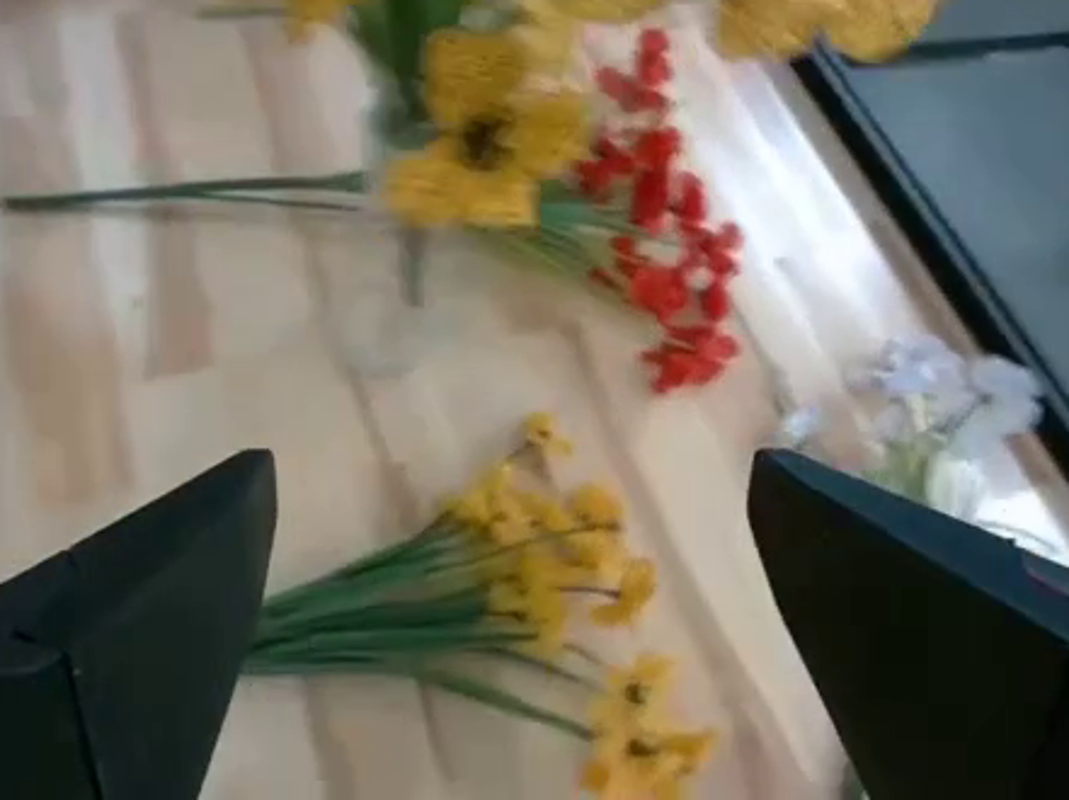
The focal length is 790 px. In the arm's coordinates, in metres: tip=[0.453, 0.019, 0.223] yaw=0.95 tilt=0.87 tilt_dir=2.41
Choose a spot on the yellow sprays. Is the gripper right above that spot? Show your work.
Yellow sprays: at (488, 568)
Spot straight below the gripper: (405, 688)
Offset right in the picture: about 0.030 m
Offset up in the picture: about 0.044 m
Picture right, in the arm's axes = (cos(yaw), sin(yaw)) = (cos(0.95), sin(0.95)) = (0.582, 0.813)
Picture up, in the arm's axes = (-sin(yaw), cos(yaw)) = (-0.813, 0.582)
Move = offset right * picture right + offset up * picture up = 0.030 * (0.582, 0.813) + 0.044 * (-0.813, 0.582) = (-0.018, 0.050) m
Goal = tip + move = (0.453, 0.019) + (-0.018, 0.050) = (0.435, 0.069) m
Length of the move = sqrt((-0.018)^2 + 0.050^2) = 0.053 m
Lined up (within 0.02 m)? 0.053 >= 0.02, so no
